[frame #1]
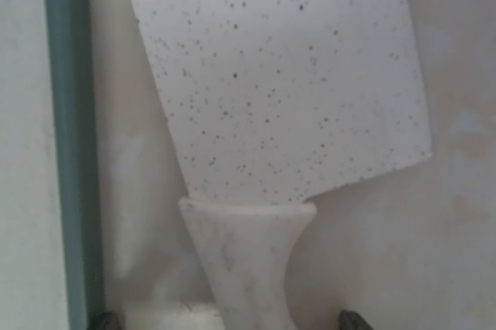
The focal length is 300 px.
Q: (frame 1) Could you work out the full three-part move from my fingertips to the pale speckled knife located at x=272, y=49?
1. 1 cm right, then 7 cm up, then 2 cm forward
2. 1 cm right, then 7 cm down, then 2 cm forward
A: 1.
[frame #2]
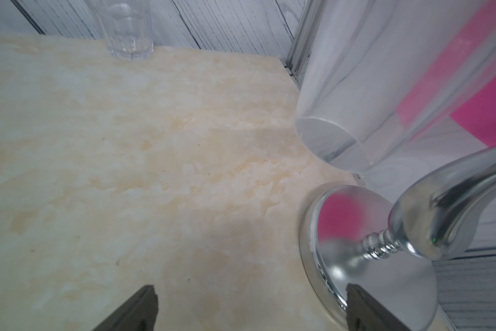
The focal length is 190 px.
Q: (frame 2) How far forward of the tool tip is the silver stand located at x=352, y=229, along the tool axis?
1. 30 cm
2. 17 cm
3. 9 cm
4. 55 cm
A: 3.
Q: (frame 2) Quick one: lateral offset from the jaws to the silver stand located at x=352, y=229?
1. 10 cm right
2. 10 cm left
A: 1.
